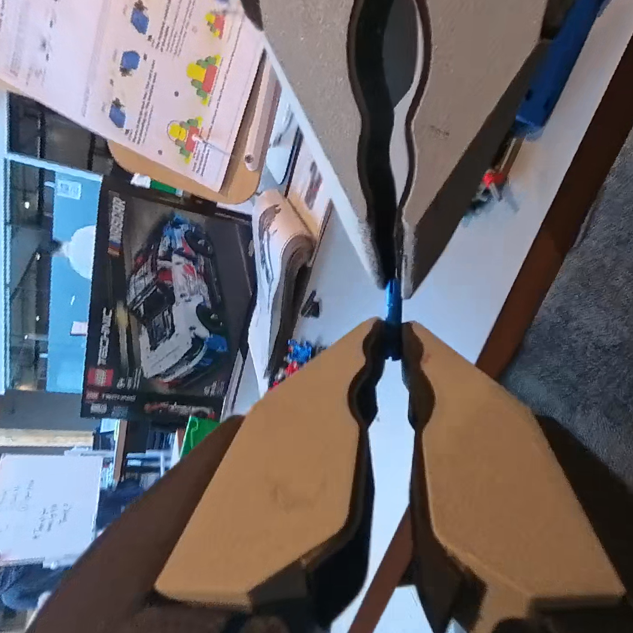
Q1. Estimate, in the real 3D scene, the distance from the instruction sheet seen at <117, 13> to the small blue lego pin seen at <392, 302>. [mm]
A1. 825

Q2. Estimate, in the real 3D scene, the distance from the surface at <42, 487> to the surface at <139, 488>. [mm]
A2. 600

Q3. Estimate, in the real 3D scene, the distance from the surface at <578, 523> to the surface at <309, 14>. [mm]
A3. 108

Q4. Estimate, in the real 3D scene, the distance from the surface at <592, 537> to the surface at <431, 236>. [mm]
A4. 77

